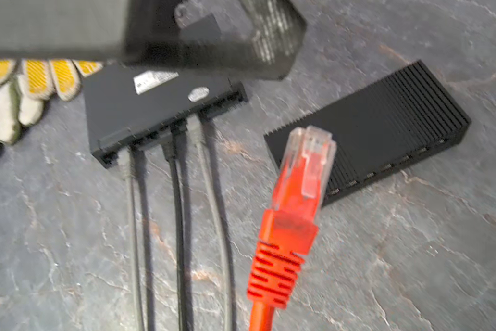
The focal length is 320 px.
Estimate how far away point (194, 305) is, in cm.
25.6
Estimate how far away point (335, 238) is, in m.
0.251
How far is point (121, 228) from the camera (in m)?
0.299
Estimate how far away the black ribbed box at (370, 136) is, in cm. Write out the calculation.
Actual size ≈ 6.9 cm
Edges: (350, 95), (388, 174)
Size in the image = √((388 - 350)² + (174 - 95)²) = 88 px
Distance = focal length × actual size / size in the image = 320 × 6.9 / 88 = 25.1 cm
